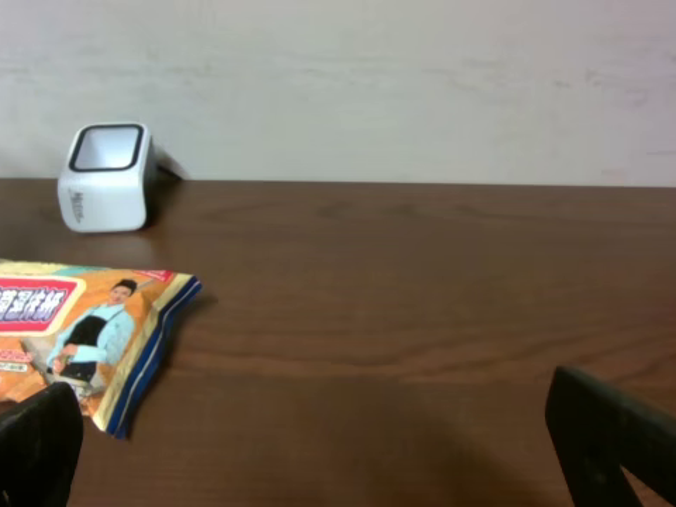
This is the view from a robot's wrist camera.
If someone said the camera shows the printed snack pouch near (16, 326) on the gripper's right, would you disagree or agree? disagree
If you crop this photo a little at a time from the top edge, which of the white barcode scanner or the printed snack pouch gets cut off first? the white barcode scanner
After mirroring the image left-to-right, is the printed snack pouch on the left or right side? right
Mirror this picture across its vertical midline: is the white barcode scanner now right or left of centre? right
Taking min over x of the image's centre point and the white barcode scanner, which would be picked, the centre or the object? the object
